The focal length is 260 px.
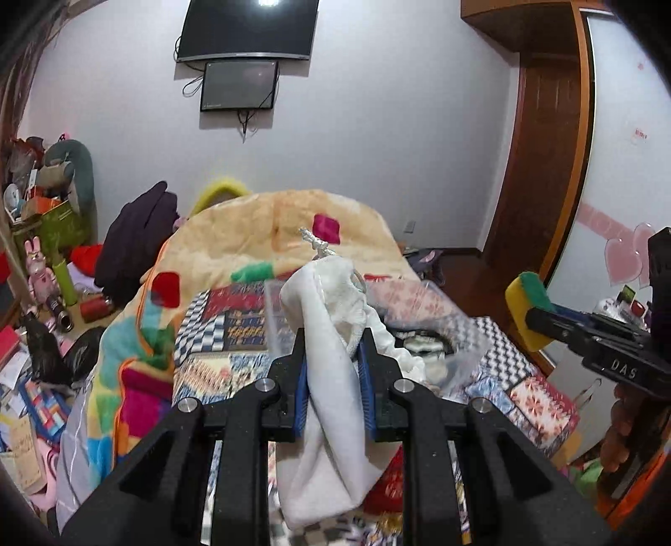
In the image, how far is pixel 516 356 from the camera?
35.9 centimetres

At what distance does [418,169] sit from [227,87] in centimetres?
132.1

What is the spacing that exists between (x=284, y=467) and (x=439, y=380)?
0.239 meters

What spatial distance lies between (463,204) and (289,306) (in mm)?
2157

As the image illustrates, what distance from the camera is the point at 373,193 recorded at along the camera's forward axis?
1.636 meters

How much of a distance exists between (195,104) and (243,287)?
1.242 m

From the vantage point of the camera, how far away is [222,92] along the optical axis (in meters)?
0.988

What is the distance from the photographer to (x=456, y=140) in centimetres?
158.6

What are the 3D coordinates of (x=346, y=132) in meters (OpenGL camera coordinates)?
(0.062, 0.822, -1.374)

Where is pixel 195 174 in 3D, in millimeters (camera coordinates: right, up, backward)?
(-796, 550, -1232)

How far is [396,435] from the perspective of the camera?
2.52 inches

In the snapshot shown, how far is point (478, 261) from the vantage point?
6.960 ft

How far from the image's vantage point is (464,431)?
6.2 centimetres

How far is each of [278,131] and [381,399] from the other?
1.480 metres

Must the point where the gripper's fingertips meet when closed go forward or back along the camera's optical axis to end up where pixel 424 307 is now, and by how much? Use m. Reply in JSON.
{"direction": "forward", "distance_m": 0.351}

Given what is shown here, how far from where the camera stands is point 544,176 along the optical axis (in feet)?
4.482

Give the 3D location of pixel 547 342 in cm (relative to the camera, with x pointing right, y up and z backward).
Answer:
(16.1, -5.4, -14.1)

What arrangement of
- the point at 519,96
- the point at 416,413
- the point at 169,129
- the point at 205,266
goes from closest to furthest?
the point at 416,413 < the point at 205,266 < the point at 169,129 < the point at 519,96

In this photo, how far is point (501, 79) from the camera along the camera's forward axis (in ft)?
4.493

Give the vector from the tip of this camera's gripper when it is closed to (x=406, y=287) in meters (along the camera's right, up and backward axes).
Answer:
(0.156, -0.001, -0.426)

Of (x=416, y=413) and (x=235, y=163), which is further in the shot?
(x=235, y=163)

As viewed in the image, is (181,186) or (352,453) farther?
(181,186)

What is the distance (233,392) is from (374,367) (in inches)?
8.77

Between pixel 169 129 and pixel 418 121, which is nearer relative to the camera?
pixel 169 129

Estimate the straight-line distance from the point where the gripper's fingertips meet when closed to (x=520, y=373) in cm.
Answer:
38.7

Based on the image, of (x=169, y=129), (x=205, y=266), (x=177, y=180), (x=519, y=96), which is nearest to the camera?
(x=205, y=266)

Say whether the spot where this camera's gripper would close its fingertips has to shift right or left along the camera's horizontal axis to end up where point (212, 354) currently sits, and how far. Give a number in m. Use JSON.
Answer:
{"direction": "left", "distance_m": 0.154}
